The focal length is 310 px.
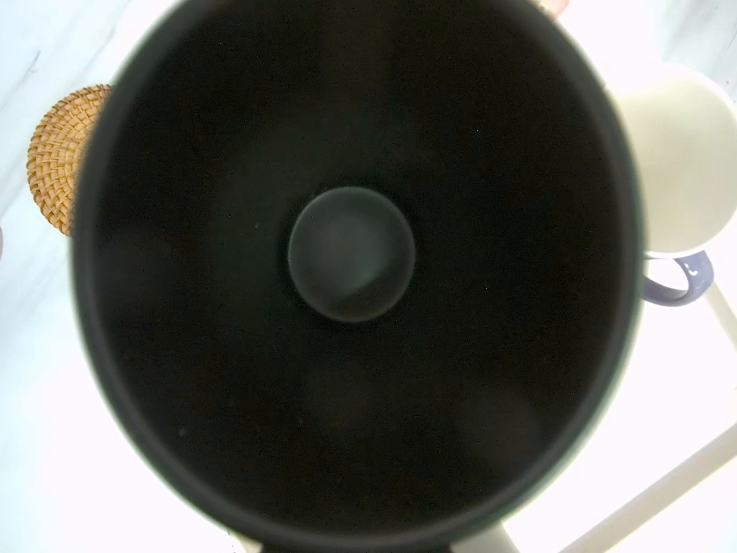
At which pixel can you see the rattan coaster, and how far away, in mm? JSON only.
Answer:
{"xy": [54, 158], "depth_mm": 208}

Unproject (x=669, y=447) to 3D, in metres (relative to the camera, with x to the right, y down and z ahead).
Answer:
(0.224, 0.119, 0.245)

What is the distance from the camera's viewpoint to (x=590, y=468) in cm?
24.1

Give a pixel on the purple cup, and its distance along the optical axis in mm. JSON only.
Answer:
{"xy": [683, 162], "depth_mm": 177}

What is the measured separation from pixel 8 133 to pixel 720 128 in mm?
440

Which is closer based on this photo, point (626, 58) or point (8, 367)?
point (8, 367)

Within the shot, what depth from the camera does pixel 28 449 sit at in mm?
212

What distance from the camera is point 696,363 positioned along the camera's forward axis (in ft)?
0.81

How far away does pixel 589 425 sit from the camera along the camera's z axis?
53 mm

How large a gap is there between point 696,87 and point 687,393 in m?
0.21

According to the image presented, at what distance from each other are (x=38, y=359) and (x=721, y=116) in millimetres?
431

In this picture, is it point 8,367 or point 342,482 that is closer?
point 342,482

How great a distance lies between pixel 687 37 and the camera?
0.822 ft

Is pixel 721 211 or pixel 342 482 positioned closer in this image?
pixel 342 482

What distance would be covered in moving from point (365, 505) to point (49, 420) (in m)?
0.28

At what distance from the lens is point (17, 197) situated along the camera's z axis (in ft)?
0.69

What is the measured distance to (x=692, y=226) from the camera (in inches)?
6.56

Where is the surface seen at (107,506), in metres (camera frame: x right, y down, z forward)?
(-0.187, 0.153, 0.217)

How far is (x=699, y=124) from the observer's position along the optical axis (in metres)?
0.17
